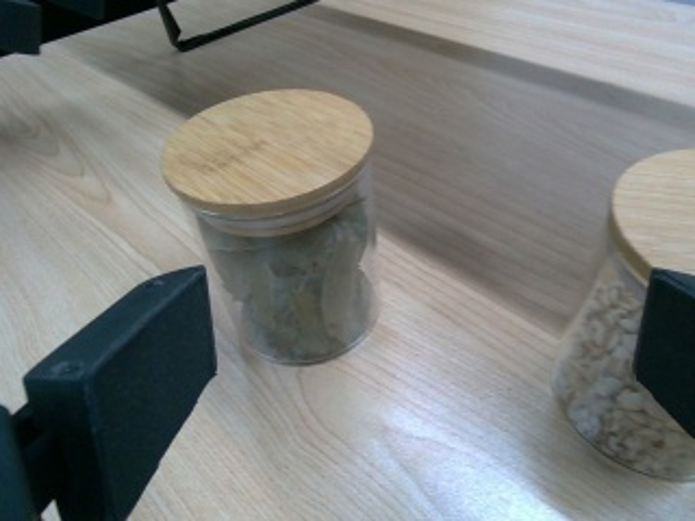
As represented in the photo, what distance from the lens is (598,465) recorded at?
151mm

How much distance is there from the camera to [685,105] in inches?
11.80

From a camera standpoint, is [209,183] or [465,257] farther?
[465,257]

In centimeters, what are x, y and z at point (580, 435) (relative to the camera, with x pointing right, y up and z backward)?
(8.1, -6.1, -15.8)

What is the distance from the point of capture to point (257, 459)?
0.17m

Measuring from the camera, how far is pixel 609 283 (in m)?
0.12

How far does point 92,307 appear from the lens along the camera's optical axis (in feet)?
0.74

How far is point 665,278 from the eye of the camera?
77 millimetres

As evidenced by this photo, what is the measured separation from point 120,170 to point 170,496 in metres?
0.22

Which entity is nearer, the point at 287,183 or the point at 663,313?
the point at 663,313

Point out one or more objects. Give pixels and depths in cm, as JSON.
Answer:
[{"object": "leaf jar", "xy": [285, 233], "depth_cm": 14.1}, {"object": "seed jar", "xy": [613, 370], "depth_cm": 13.2}]

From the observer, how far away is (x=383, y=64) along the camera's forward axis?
382 millimetres

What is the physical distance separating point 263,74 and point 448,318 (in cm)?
28.0

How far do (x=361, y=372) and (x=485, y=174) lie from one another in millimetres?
144

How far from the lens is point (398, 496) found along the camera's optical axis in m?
0.15

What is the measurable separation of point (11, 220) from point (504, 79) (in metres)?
0.34

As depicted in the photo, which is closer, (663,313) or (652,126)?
(663,313)

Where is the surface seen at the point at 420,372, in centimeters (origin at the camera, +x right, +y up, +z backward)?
(2.9, -4.4, -18.3)
